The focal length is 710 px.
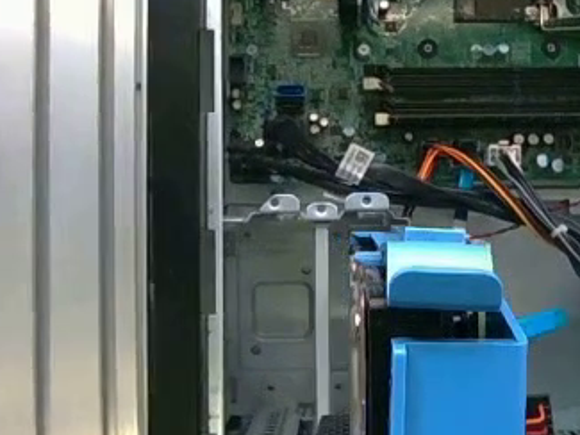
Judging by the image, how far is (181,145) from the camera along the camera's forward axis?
0.266 meters

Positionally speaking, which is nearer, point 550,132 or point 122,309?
point 550,132

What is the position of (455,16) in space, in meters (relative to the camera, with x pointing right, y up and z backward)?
(0.100, 0.121, -0.411)

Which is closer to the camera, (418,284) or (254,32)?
(418,284)

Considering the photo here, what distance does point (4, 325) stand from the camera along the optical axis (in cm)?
45.3

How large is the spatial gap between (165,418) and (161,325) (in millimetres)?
34

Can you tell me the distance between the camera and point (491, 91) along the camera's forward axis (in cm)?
40.1

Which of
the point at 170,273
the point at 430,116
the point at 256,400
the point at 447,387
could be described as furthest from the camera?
the point at 256,400

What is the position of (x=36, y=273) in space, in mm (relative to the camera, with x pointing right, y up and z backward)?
(-153, -34, -453)

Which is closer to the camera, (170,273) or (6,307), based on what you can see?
(170,273)

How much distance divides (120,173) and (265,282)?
0.367 ft

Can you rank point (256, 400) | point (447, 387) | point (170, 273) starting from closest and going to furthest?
1. point (447, 387)
2. point (170, 273)
3. point (256, 400)

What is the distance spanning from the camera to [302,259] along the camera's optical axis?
43.4 cm

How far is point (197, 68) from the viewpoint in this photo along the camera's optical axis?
10.46 inches

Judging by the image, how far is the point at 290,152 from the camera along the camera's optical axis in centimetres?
37.5

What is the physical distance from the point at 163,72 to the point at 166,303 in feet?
0.280

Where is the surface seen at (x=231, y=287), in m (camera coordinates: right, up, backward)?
(-0.034, -0.042, -0.437)

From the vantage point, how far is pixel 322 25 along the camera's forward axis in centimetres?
41.8

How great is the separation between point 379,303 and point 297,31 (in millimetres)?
329

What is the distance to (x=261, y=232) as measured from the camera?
1.426 feet

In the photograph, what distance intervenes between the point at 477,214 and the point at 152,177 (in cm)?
18.6

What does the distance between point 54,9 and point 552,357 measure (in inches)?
14.86

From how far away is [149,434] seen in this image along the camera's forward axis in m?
0.267
